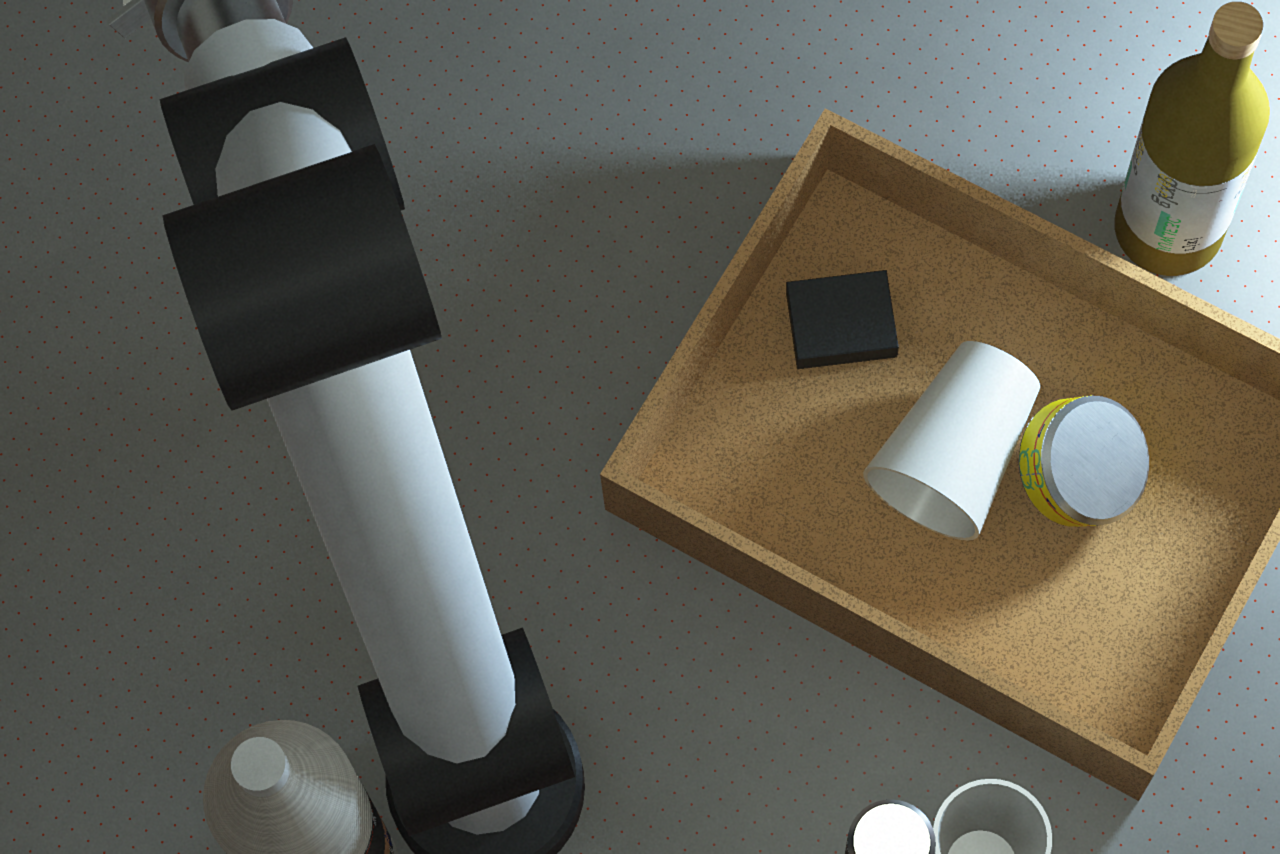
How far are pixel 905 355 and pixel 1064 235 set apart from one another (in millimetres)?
138

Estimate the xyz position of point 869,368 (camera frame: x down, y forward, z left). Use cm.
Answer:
(-4.0, 201.2, -15.6)

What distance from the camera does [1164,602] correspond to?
1950 millimetres

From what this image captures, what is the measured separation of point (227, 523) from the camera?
1994 millimetres

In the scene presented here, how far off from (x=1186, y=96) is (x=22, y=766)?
2.837 feet

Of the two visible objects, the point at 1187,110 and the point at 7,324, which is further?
the point at 7,324

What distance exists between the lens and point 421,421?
148.1cm

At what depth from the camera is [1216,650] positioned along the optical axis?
73.41 inches

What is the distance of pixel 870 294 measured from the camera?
2.008 m

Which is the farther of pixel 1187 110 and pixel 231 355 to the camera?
pixel 1187 110

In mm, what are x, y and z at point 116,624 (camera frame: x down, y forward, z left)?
(132, 1973, 349)

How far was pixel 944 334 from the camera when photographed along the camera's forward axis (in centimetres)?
201.9

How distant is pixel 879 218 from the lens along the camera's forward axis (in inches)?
80.67

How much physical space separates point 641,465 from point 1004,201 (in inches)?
11.78

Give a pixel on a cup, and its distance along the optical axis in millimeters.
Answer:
(956, 442), 1907 millimeters

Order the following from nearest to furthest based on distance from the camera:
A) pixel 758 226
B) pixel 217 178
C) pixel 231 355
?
1. pixel 231 355
2. pixel 217 178
3. pixel 758 226

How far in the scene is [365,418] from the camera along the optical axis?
1434 mm

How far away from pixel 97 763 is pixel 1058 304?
0.715 metres
